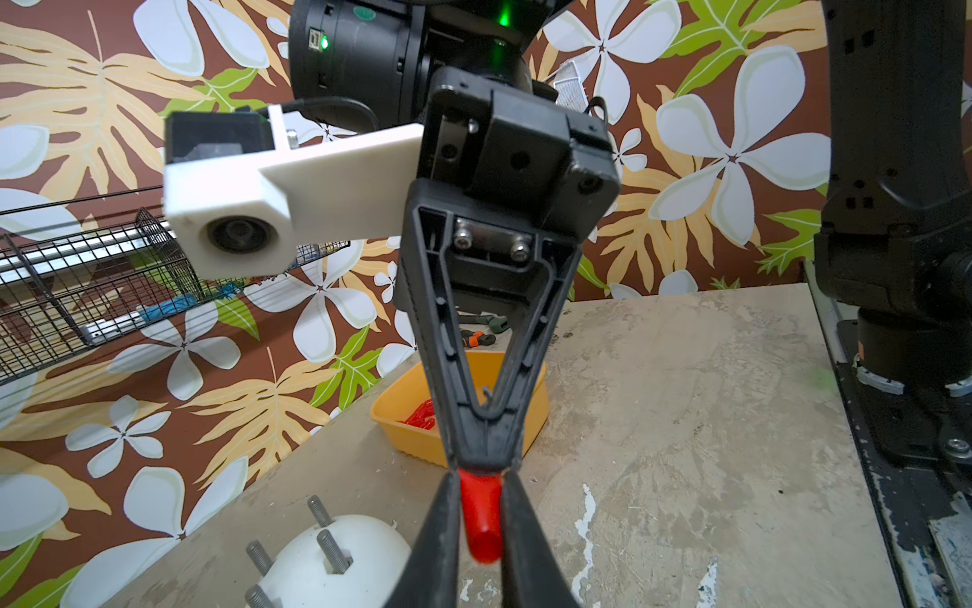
Is the fingertip distance to the red sleeve shorter than 3.2 centimetres? Yes.
